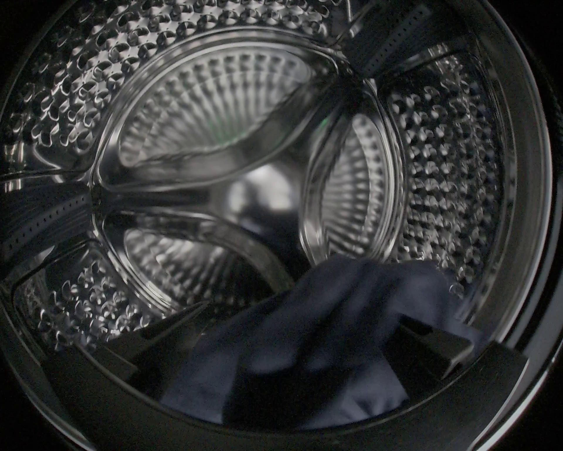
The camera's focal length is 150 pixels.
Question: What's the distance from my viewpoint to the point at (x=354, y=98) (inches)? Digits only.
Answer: 6.7

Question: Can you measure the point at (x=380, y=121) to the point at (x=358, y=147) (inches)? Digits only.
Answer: 2.4

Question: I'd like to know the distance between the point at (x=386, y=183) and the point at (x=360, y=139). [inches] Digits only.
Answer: 3.7

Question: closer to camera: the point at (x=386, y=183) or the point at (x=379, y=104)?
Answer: point at (x=379, y=104)

